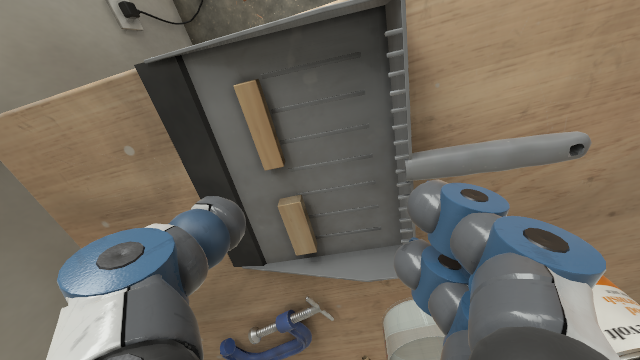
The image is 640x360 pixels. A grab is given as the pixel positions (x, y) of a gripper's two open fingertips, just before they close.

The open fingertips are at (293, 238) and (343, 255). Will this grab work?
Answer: No

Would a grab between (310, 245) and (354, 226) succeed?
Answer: No

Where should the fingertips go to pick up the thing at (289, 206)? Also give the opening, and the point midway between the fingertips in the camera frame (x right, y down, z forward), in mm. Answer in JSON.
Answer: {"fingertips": [[279, 227], [320, 220]], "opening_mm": 48, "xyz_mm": [-23, 49, 282]}

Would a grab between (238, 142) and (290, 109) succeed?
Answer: Yes

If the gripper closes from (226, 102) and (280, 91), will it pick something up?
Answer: Yes

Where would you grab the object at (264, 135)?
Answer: [[241, 131], [285, 120]]

